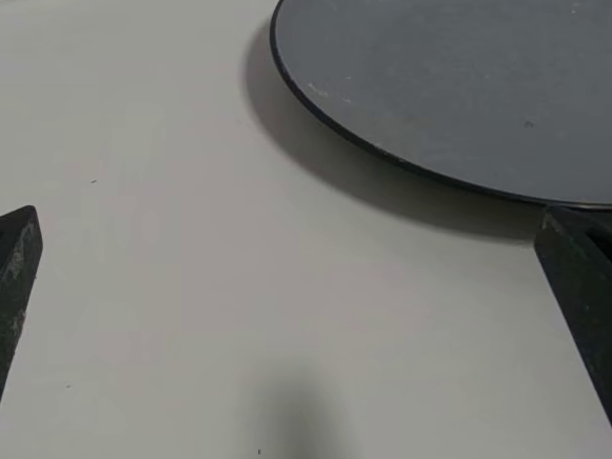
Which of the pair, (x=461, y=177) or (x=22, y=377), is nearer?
(x=22, y=377)

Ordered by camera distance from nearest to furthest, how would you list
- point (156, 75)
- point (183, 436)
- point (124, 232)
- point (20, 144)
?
point (183, 436) → point (124, 232) → point (20, 144) → point (156, 75)

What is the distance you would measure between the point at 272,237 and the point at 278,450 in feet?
0.27

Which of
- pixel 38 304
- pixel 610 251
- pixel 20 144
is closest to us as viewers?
pixel 610 251

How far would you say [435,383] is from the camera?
0.21m

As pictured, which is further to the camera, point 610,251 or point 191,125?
point 191,125

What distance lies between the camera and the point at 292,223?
10.12 inches

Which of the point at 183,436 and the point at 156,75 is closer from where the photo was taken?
the point at 183,436

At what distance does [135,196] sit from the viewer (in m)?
0.26

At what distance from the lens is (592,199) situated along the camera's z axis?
0.829ft

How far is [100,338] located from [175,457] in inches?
1.94

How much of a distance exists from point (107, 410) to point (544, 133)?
206 mm

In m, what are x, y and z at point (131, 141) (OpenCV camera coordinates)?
(-0.076, -0.038, 0.287)

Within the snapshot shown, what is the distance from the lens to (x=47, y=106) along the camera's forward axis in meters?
0.30

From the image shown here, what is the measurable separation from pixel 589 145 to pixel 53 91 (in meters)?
0.24

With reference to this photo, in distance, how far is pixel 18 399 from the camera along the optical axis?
0.654 ft

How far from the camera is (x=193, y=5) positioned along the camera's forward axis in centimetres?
37.1

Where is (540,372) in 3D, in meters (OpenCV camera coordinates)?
(0.071, 0.044, 0.217)

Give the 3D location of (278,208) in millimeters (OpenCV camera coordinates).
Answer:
(-11, -8, 262)

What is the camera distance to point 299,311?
22.9cm

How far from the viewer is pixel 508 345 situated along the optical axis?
224mm

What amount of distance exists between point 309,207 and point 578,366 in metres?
0.11

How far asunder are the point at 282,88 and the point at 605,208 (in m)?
0.15
